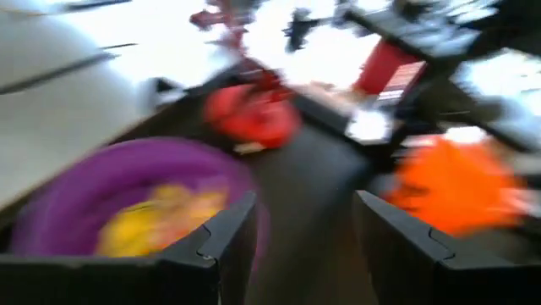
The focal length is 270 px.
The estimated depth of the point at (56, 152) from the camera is 125 centimeters.
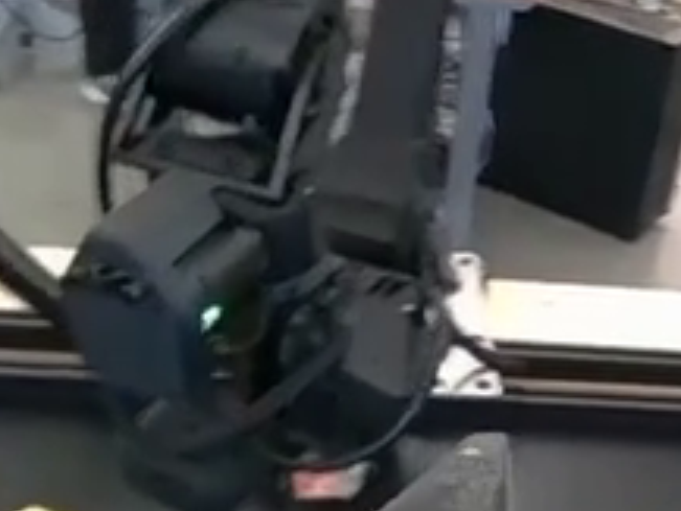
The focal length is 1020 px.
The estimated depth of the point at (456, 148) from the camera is 209 centimeters.
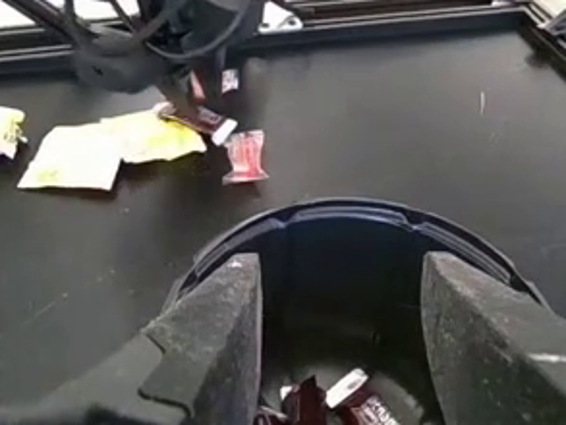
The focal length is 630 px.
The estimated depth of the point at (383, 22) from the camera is 71 centimeters.
